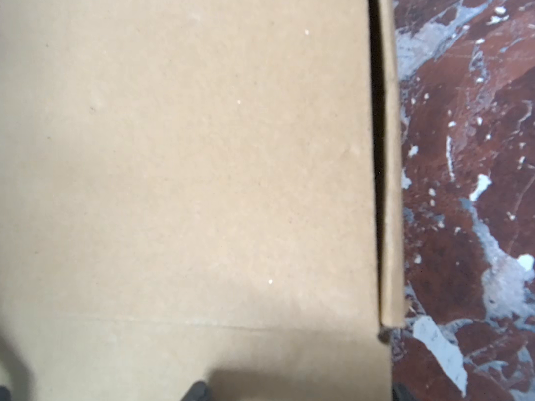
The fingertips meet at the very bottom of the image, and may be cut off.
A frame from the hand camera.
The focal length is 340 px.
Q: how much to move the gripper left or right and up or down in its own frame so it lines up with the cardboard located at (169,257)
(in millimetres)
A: left by 36 mm; up by 30 mm
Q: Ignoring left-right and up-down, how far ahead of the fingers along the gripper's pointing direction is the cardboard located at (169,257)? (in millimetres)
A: 22 mm
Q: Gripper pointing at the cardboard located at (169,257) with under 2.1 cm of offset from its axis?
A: no
